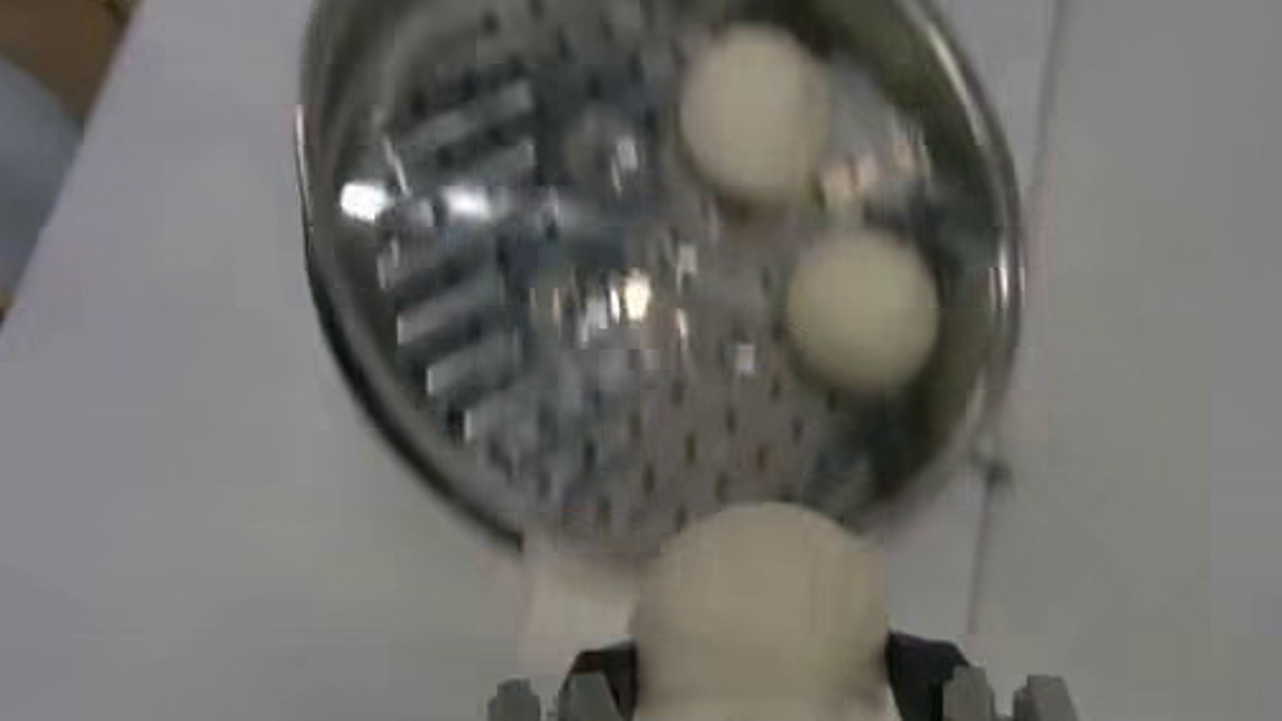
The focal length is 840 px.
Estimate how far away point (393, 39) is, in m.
0.340
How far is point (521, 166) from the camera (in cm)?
36.4
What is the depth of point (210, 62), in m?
0.457
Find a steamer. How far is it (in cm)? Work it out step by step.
Location: (495, 368)
Edge pixels: (309, 272), (1023, 272)
Size in pixels = 1023 - 309 = 714 px
True size ≈ 29.1 cm
Depth = focal length * true size / size in pixels = 840 * 29.1 / 714 = 34.2 cm
